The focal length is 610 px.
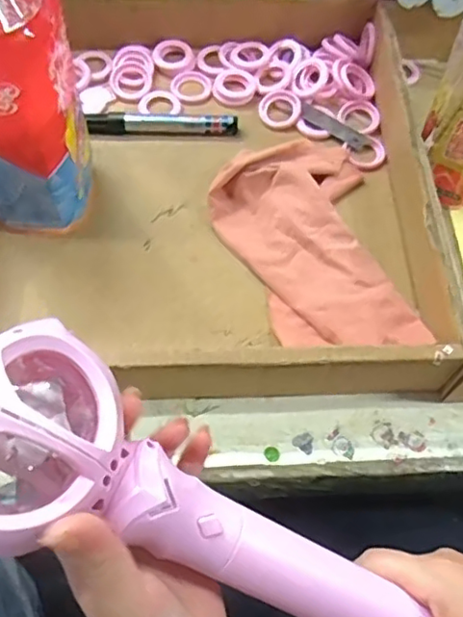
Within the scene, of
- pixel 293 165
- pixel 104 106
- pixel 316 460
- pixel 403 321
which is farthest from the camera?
pixel 104 106

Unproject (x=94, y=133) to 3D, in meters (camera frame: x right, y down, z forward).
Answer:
(-0.115, -0.146, 0.534)

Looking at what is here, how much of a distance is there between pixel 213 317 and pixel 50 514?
0.832 feet

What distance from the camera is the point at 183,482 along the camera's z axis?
0.270m

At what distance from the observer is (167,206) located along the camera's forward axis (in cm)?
51.1

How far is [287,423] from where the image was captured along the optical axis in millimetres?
426

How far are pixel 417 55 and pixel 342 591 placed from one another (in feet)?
1.700

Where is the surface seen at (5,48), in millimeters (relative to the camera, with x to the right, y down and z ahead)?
(-128, -146, 365)

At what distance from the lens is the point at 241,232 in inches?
19.50

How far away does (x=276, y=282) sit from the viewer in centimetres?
47.1

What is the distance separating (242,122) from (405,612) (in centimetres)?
42.2

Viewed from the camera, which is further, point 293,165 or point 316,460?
point 293,165

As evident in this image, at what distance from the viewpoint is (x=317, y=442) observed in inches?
16.48

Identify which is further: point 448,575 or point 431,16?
point 431,16

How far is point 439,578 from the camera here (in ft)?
0.997

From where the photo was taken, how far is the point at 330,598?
0.959 feet

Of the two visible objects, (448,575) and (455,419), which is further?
(455,419)

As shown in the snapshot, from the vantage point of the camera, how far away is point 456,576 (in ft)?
0.995

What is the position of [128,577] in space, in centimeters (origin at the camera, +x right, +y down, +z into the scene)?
(-4.3, 11.2, 24.4)

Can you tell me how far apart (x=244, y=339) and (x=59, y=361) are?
220 mm

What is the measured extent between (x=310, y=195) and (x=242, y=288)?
3.65 inches

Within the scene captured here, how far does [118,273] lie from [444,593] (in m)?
0.321

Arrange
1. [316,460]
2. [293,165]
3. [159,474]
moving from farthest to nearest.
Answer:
[293,165] → [316,460] → [159,474]
